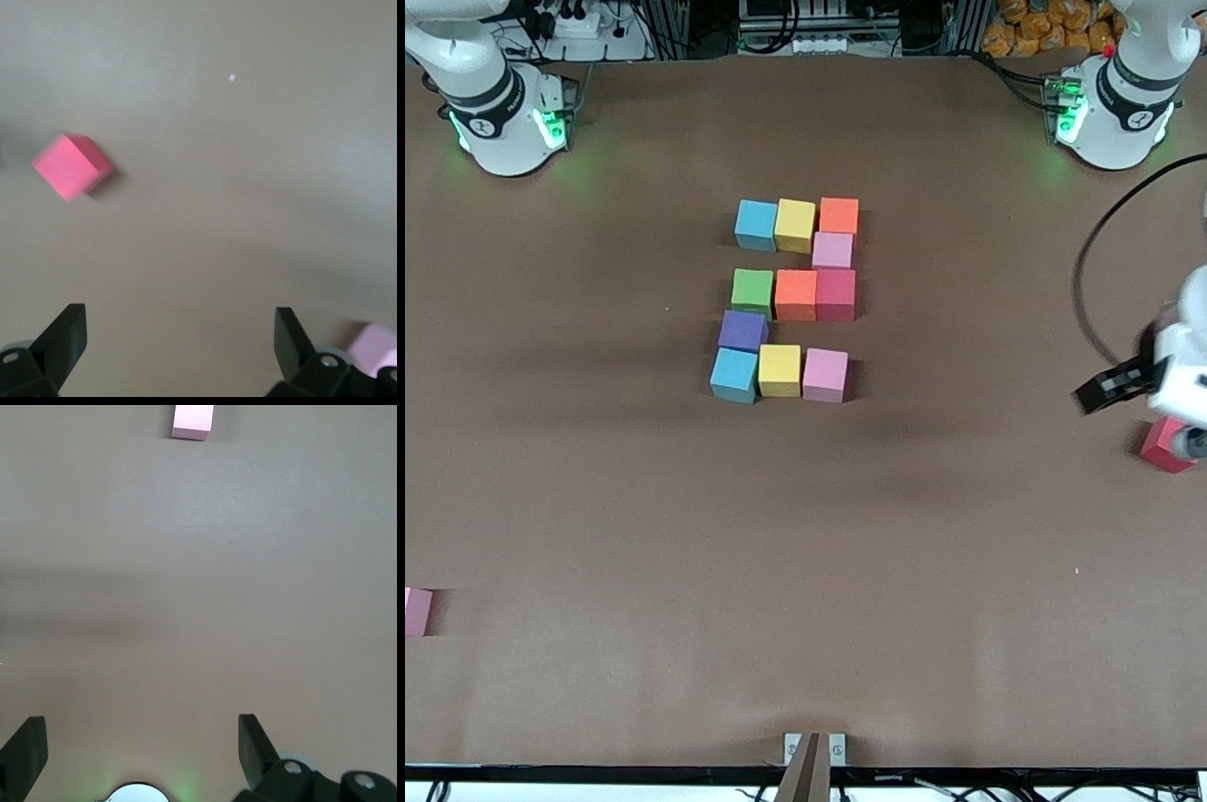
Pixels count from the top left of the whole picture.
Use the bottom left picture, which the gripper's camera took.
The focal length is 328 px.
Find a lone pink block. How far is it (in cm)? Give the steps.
Location: (193, 417)
Edge pixels: (174, 415), (211, 419)
Size in pixels = sqrt((211 - 174)^2 + (419 - 415)^2) = 37 px
Actual size: about 5.8 cm
Distance = focal length * actual size / size in pixels = 328 * 5.8 / 37 = 51.4 cm
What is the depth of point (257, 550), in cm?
60.9
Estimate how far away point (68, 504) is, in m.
0.590
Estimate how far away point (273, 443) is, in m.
0.568
